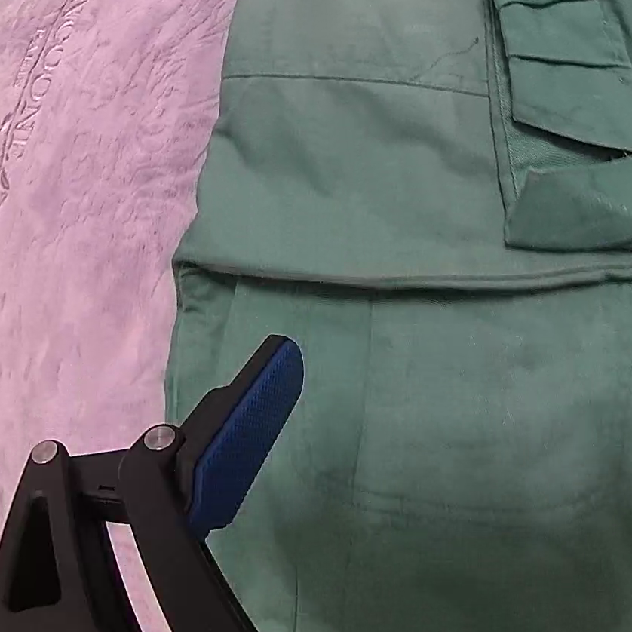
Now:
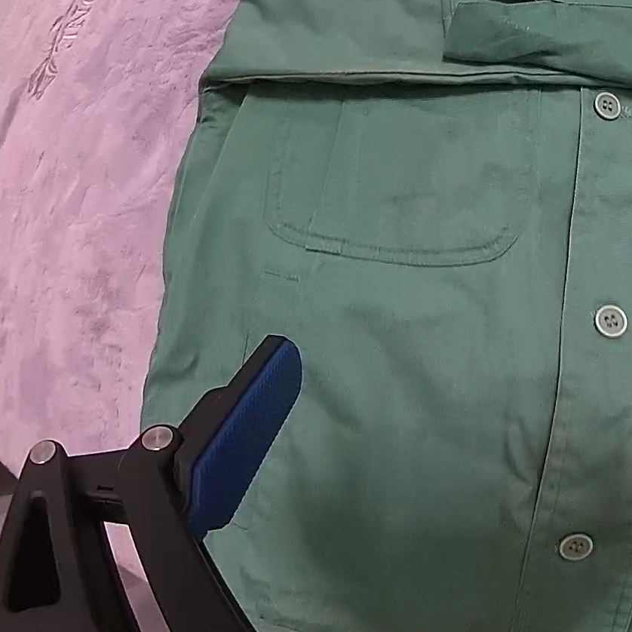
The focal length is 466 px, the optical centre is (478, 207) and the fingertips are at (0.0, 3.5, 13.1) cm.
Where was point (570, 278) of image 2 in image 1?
out of view
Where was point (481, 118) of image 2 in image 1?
[564, 332]
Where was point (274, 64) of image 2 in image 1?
[268, 253]
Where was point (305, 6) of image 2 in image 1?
[303, 152]
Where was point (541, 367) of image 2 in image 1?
out of view
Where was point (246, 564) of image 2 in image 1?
out of view
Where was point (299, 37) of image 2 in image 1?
[299, 202]
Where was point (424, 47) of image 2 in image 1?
[479, 226]
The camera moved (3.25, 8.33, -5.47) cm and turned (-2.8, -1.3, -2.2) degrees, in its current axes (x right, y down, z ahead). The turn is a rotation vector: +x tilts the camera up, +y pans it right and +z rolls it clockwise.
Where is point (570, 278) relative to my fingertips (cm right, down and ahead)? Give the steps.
Same point in image 1: out of view, so can't triangulate
Depth by eye: about 19.3 cm
Right of the camera = (x - centre x) * depth / focal length = (570 - 478) * 19.3 / 466 = 3.8 cm
Down from the camera = (y - centre y) * depth / focal length = (278 - 207) * 19.3 / 466 = 2.9 cm
Offset = (right, down, depth) - fingertips = (3.8, 2.9, 19.3) - (0.0, 3.5, 13.1) = (3.8, -0.6, 6.2) cm
Is that point where the fingertips would close? no
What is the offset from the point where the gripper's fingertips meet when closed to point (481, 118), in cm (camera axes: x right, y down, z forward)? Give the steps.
Same point in image 1: (564, 332)
Lens distortion: small
Corrected for the turn = (564, 332) rotated by (2.8, 1.3, 2.2) degrees = (569, 312)
Shift in y = 312 - 118 = 194 px
Pixels from centre = 312 - 207 = 105 px
Depth = (focal length * move down - pixels from centre * move ahead) / shift = (466 * 8.33 - 105 * (-5.47)) / 194 = (3881.78 - (-574.35)) / 194 = 4456.13 / 194 = 23.0 cm
Right of the camera = (x - centre x) * depth / focal length = (481 - 478) * 23.0 / 466 = 0.1 cm
Down from the camera = (y - centre y) * depth / focal length = (118 - 207) * 23.0 / 466 = -4.4 cm
Offset = (right, down, depth) - fingertips = (0.1, -4.4, 23.0) - (0.0, 3.5, 13.1) = (0.1, -7.9, 9.9) cm
Is that point where the fingertips would close? no
